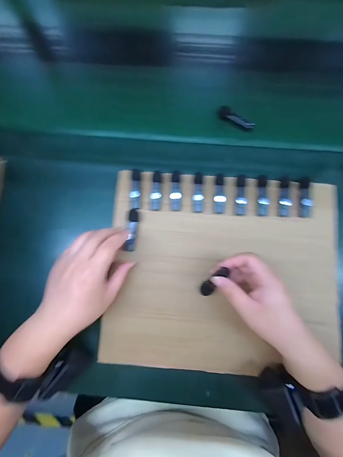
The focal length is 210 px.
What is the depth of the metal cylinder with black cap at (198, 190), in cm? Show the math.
Opposite edges: (199, 172), (197, 213)
Real size ≈ 6.5 cm
Apparent size = sqrt((199 - 197)^2 + (213 - 172)^2) = 41 px
Depth = focal length * real size / apparent size = 210 * 6.5 / 41 = 33.3 cm
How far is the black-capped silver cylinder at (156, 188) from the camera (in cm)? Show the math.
Opposite edges: (156, 170), (155, 210)
Real size ≈ 6.4 cm
Apparent size = sqrt((156 - 155)^2 + (210 - 170)^2) = 40 px
Depth = focal length * real size / apparent size = 210 * 6.4 / 40 = 33.6 cm
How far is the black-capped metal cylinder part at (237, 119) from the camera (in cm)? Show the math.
Opposite edges: (218, 109), (253, 129)
Real size ≈ 7.0 cm
Apparent size = sqrt((253 - 218)^2 + (129 - 109)^2) = 40 px
Depth = focal length * real size / apparent size = 210 * 7.0 / 40 = 36.8 cm
